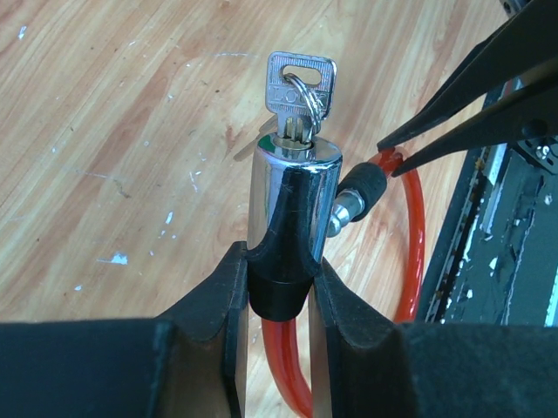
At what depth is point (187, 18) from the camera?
28.9 centimetres

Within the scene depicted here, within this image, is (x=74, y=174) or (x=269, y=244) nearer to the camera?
(x=269, y=244)

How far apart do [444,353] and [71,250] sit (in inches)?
9.82

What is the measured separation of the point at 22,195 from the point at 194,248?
110 millimetres

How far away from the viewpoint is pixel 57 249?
234 millimetres

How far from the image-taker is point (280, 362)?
0.481 feet

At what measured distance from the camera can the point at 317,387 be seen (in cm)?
10.1

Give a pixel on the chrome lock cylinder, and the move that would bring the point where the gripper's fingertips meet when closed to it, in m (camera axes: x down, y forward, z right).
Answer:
(293,196), offset (-0.023, -0.050, 0.001)

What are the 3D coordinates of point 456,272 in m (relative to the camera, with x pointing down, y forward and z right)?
(0.059, 0.342, 0.164)

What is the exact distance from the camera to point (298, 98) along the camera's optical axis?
0.094 m

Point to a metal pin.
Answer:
[340, 213]

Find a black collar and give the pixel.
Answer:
(361,186)

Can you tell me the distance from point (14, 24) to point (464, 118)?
0.381 meters

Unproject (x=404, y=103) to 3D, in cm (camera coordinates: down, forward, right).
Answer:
(-9.9, 35.1, 11.8)

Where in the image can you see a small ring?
[314,97]

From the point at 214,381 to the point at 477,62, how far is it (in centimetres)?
15.1

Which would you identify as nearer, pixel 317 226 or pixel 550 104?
pixel 317 226

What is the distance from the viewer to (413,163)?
0.632 ft

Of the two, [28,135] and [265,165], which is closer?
[265,165]

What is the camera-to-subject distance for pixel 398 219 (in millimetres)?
326

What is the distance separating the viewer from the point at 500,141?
0.507 ft
